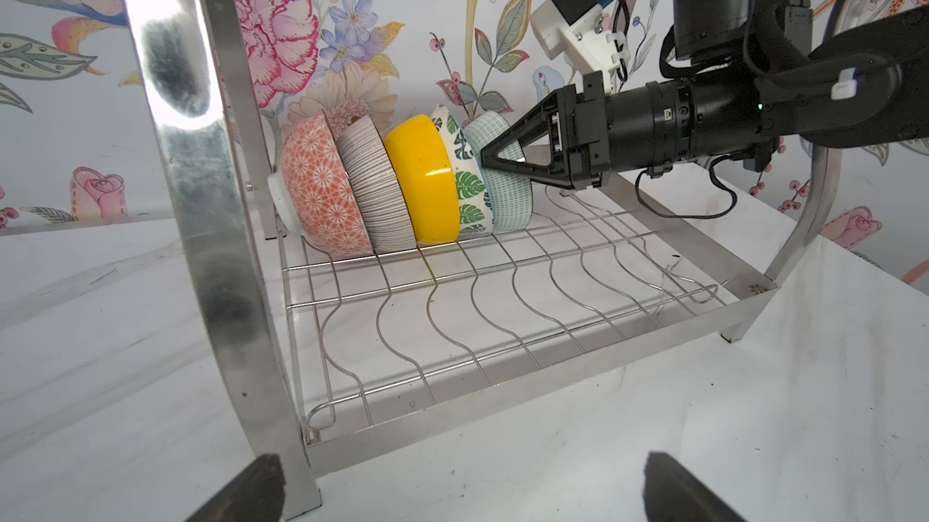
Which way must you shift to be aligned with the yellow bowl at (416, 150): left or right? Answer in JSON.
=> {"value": "left"}
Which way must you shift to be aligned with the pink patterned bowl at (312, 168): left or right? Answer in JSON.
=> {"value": "left"}
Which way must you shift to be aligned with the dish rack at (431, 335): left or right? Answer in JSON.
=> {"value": "left"}
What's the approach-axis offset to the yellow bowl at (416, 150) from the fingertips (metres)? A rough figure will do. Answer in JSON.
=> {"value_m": 0.24}
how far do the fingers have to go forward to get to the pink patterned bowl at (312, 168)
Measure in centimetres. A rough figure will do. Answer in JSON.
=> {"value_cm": 20}
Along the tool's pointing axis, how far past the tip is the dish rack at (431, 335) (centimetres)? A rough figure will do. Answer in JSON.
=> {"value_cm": 19}
